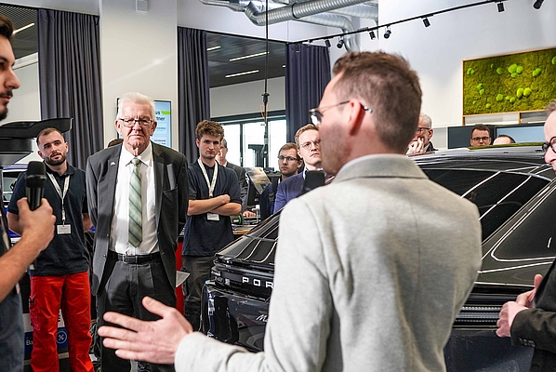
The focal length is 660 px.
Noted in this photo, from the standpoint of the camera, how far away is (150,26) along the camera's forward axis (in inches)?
356

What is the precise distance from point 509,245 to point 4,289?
4.81ft

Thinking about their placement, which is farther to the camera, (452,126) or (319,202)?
(452,126)

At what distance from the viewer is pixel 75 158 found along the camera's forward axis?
8365 mm

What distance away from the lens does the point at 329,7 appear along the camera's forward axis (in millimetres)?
9028

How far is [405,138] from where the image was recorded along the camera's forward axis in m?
1.16

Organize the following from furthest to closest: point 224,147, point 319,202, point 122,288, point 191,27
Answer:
point 191,27
point 224,147
point 122,288
point 319,202

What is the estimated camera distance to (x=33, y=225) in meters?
1.46

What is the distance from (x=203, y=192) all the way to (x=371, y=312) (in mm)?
3685

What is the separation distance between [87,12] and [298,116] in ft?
14.0

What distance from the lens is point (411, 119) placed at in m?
1.15

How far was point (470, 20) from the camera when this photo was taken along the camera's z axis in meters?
8.70

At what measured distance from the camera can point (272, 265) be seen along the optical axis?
2.21 meters

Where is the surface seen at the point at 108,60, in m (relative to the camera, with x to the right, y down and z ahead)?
(-2.21, -1.63, 8.62)

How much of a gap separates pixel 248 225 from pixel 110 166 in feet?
9.66

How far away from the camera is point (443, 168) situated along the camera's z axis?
2597 mm

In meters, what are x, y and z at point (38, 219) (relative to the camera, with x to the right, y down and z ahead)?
(-0.54, 0.07, 1.47)

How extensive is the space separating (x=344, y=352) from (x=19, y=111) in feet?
37.5

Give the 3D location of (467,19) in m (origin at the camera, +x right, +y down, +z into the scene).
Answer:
(2.46, -2.17, 8.73)

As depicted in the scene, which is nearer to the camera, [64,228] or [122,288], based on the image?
[122,288]

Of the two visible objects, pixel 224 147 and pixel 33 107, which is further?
pixel 33 107

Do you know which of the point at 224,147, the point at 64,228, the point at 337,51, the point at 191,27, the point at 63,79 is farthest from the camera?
the point at 337,51

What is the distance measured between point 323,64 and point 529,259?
10150mm
